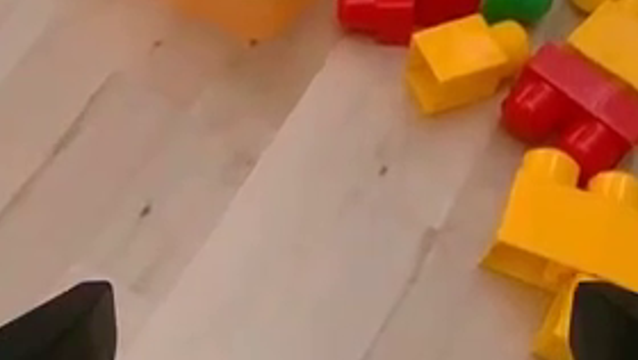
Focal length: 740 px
Find the depth of pixel (429,340). Round it.

13 inches, roughly.

how far away is pixel (349,228) from the camera in this shot
Round it.

Looks like 14 inches.

Say the depth of pixel (285,153). Round it.

Estimated at 14 inches.

Taking depth into account, what's the distance between pixel (285,153) and pixel (324,242)? Round it.

My estimate is 2 inches.

Let me know the depth of pixel (452,304). Round it.

Close to 13 inches.

Not the pixel distance, the real one: how far is pixel (625,10) from pixel (276,233)? Round it.

Somewhere around 8 inches.

